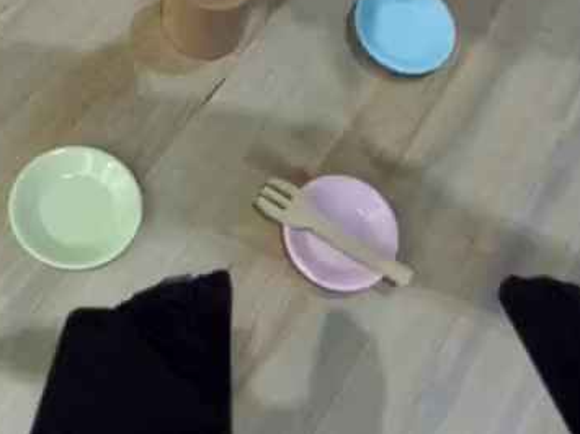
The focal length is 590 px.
> Not the length, the width: how wide is the pale yellow-green plate located at x=77, y=206? A rough figure will do.
Best guess: 0.08 m.
> Camera distance of the pale yellow-green plate located at x=77, y=206? A rough figure will do.
Around 0.37 m.
> How far back from the lens is the small pale wooden fork? A rough figure will do.
Roughly 0.39 m.
> Estimate how far from the lens the small round pastel-pink plate located at x=358, y=206 is. A rough figure will do.
Around 0.40 m.
